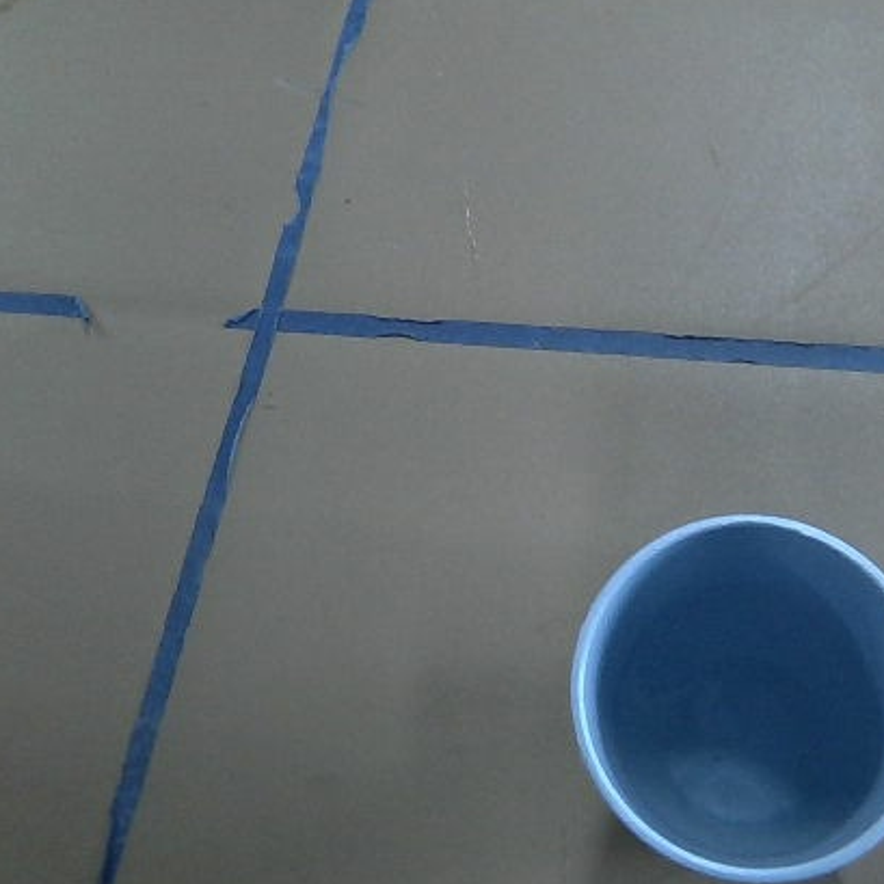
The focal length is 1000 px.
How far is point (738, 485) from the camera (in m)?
0.342
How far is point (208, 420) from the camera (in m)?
0.389
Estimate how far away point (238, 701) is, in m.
0.346
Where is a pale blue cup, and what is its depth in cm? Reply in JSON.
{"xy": [755, 694], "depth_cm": 30.6}
